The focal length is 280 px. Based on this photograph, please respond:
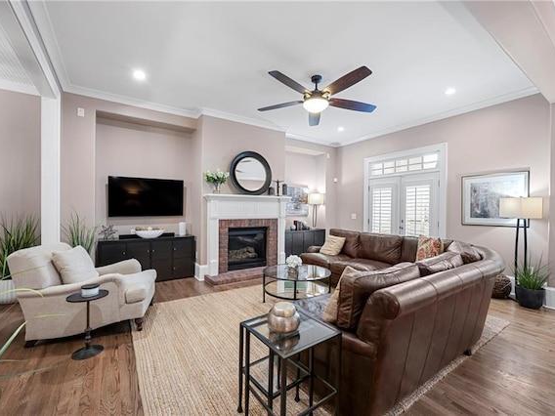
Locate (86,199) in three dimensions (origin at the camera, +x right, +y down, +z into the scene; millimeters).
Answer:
(-2818, -123, 4154)

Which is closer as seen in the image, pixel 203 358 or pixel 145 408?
pixel 145 408

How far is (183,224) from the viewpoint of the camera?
514 centimetres

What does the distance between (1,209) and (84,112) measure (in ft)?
5.61

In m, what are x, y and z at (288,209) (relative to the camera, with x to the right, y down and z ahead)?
(0.27, 0.04, 6.86)

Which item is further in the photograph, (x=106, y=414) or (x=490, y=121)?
(x=490, y=121)

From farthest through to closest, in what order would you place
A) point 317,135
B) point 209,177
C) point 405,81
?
point 317,135 > point 209,177 > point 405,81

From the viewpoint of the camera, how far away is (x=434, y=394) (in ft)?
6.79

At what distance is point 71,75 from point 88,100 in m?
0.49

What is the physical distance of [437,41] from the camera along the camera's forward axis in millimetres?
2935

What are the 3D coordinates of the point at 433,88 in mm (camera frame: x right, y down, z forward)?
(2219, -1705, 4027)

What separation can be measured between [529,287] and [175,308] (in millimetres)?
4570

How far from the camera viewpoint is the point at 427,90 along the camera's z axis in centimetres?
409

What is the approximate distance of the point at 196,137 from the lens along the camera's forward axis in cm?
514

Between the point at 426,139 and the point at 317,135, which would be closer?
the point at 426,139

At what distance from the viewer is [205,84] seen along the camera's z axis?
3946 millimetres

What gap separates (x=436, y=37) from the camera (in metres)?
2.87

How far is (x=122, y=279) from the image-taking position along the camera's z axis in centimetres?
285

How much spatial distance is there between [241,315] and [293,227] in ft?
11.9

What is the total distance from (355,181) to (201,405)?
5.72m

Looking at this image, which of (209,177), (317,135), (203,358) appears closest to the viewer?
(203,358)

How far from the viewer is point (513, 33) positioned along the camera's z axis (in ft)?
7.61

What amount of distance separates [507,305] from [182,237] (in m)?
4.91
